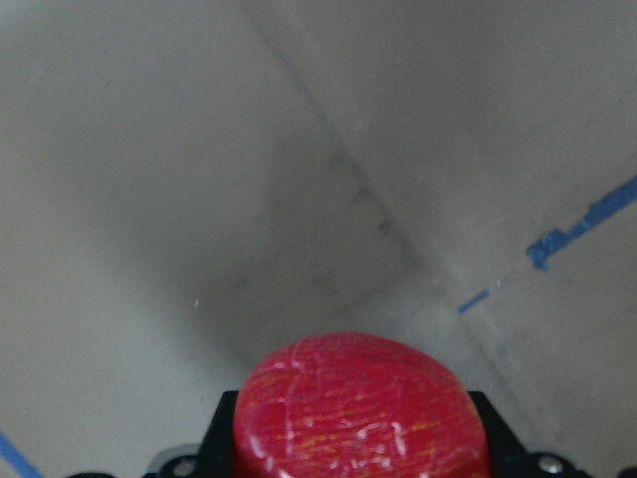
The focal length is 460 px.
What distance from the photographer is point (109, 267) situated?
22.3 centimetres

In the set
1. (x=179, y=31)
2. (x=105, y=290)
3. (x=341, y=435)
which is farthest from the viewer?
(x=105, y=290)

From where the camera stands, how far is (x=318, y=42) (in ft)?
0.658

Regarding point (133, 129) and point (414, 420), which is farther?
point (133, 129)

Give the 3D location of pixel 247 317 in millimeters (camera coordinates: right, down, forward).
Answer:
(-37, 39, 228)

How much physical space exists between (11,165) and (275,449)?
18.1 cm

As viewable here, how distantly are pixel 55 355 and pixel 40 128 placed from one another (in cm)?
11.2

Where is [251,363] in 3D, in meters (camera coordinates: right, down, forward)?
(-0.036, 0.064, 0.234)

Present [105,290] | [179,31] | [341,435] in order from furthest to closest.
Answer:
[105,290], [179,31], [341,435]

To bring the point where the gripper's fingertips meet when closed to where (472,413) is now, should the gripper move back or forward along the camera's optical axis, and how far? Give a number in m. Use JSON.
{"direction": "back", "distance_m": 0.025}

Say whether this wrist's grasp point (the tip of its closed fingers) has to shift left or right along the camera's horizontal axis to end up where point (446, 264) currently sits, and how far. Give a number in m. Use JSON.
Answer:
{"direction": "right", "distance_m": 0.048}

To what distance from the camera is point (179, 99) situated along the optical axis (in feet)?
0.675

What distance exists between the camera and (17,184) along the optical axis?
215mm

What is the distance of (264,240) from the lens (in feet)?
0.721

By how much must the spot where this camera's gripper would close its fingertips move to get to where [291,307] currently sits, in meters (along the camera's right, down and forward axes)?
(-0.027, -0.025, 0.067)

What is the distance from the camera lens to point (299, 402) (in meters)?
0.135

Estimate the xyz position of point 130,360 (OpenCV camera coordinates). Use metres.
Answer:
(-0.098, 0.062, 0.234)

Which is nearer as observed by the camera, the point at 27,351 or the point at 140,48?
the point at 140,48

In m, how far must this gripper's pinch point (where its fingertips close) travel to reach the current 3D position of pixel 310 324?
0.073

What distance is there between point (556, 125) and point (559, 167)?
0.019m

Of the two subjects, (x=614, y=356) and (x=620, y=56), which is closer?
(x=620, y=56)

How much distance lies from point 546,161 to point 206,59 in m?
0.160

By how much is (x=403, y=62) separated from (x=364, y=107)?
2.5 cm

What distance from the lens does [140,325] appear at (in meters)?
0.230

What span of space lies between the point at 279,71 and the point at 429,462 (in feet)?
0.535

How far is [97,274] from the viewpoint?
0.736 feet

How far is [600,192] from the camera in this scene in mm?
214
